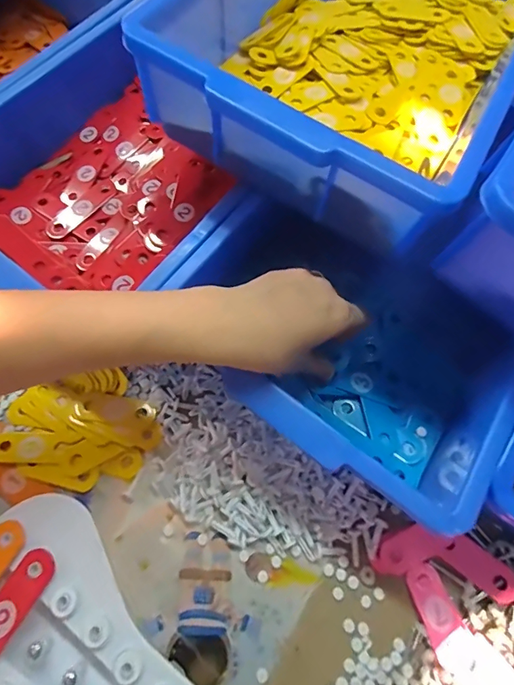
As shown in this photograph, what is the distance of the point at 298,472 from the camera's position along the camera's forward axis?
1.117 feet

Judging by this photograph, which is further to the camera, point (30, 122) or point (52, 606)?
point (30, 122)

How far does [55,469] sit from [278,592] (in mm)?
190

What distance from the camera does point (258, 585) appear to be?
0.338m

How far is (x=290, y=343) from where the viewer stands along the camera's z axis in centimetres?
26.4

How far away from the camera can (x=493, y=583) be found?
332 mm

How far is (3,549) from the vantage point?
0.310 meters

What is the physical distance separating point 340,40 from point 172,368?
34.5cm

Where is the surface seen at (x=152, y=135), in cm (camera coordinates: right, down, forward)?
(-11.4, -22.7, 43.6)

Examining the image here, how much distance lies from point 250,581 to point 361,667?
88 millimetres

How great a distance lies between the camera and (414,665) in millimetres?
322

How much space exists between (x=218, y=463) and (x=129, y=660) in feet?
0.408

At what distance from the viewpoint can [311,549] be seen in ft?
1.114

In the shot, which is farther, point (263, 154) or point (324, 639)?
point (324, 639)

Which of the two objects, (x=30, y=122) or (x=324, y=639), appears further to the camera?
(x=30, y=122)

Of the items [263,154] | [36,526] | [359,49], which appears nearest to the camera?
[263,154]

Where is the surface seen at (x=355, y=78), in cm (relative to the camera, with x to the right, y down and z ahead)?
(8.7, -23.5, 34.7)

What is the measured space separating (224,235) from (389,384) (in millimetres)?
185

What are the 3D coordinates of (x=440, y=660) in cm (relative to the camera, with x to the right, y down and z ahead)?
(12.2, 20.6, 32.1)

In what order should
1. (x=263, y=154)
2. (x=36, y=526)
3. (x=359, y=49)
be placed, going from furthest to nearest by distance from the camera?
(x=359, y=49)
(x=36, y=526)
(x=263, y=154)

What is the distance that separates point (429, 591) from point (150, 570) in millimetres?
200

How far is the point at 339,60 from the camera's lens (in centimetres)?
34.6

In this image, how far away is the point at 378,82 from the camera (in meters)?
0.357
